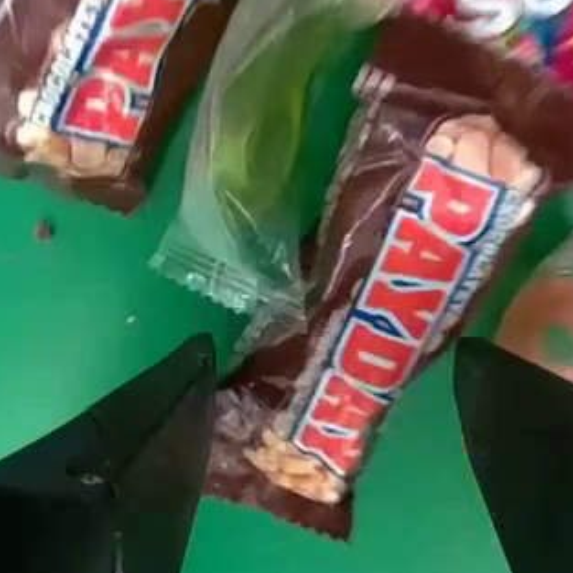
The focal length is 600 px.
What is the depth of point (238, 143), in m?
0.094
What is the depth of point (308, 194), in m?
0.112
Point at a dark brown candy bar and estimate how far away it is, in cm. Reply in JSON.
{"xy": [478, 136], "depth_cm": 9.3}
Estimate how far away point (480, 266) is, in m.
0.098
